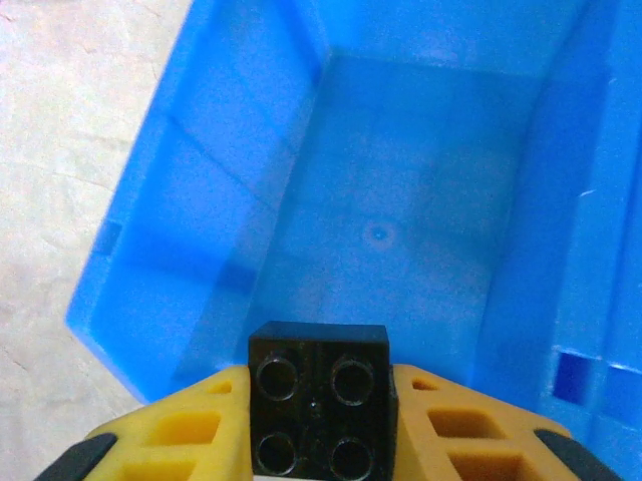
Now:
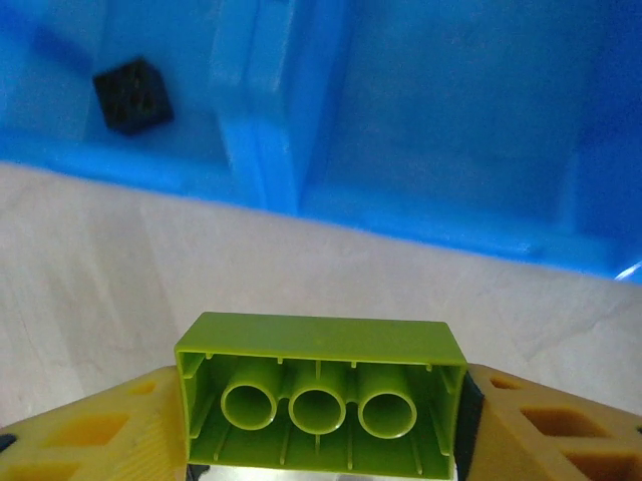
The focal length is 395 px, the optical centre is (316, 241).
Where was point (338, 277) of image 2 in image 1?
out of view
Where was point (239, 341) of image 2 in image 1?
moved
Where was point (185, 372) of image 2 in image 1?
on the gripper
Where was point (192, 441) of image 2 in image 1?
on the gripper
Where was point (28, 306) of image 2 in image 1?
out of view
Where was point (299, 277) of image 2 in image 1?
out of view
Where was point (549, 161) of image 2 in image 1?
out of view
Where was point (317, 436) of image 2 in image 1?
moved
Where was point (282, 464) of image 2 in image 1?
moved
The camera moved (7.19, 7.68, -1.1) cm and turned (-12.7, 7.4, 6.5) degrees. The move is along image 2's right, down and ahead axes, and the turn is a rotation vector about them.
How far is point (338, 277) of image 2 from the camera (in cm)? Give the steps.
Match in image 1: out of view, so can't triangulate
Depth ≈ 22.4 cm
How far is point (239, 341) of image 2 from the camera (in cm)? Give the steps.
Match in image 1: it moved, so can't triangulate
Depth ≈ 8.4 cm
